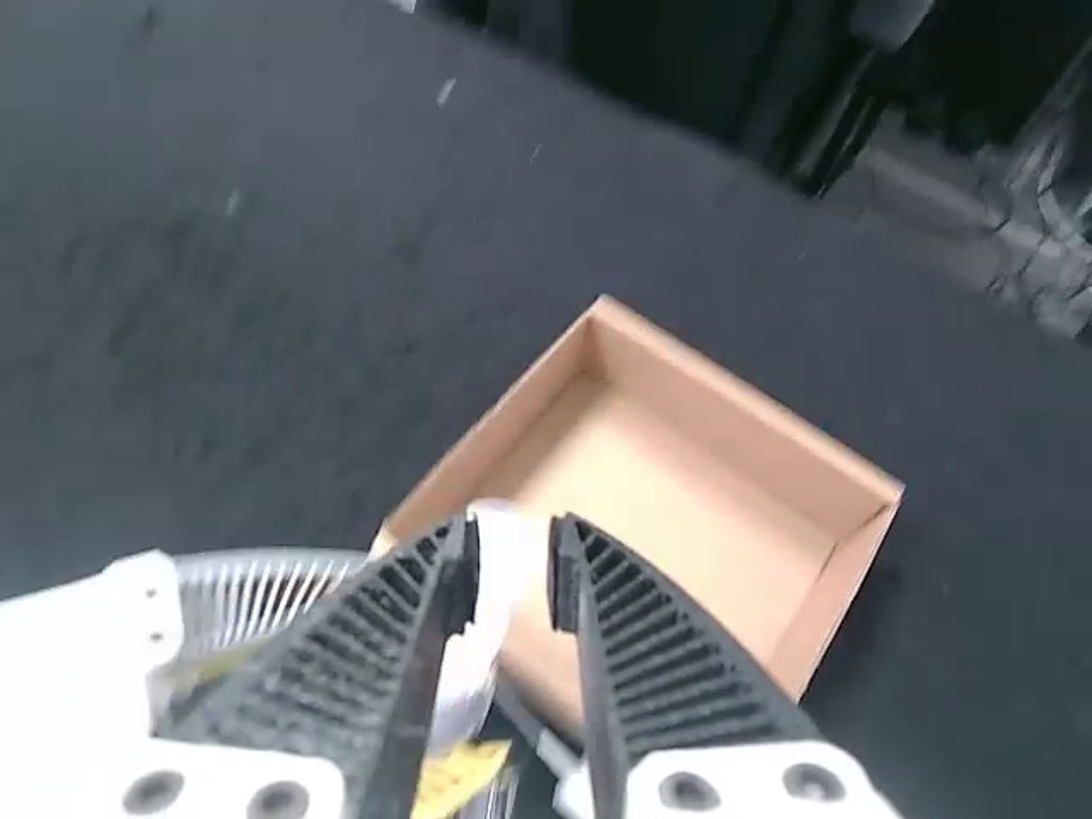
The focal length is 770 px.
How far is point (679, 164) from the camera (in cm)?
43.6
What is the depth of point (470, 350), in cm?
37.5
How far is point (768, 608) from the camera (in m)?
0.327
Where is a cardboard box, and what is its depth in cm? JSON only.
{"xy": [623, 430], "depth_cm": 36.1}
